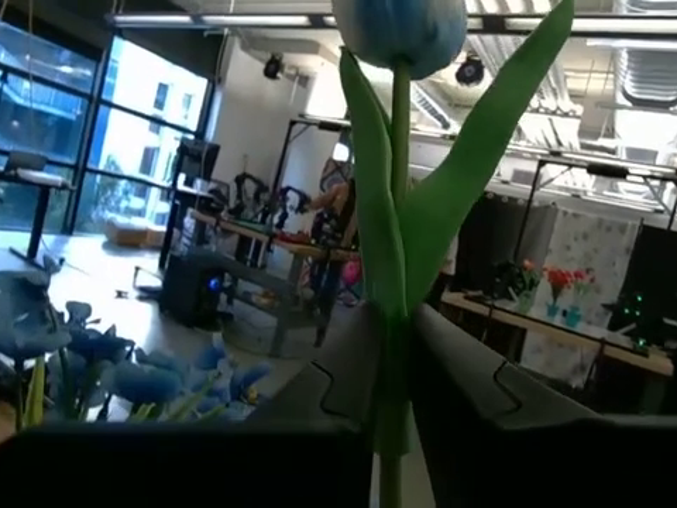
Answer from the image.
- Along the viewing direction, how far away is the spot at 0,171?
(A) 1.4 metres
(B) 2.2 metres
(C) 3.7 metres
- (C) 3.7 metres
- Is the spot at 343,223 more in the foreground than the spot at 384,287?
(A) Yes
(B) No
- (B) No
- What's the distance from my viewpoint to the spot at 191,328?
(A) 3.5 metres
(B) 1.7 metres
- (A) 3.5 metres
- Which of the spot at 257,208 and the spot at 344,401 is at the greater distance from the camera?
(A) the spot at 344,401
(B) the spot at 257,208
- (B) the spot at 257,208
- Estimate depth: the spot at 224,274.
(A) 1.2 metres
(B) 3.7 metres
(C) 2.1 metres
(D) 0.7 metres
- (B) 3.7 metres
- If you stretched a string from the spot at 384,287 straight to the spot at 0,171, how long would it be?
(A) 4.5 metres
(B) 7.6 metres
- (A) 4.5 metres
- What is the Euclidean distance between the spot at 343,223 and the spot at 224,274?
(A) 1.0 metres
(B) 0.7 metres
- (A) 1.0 metres
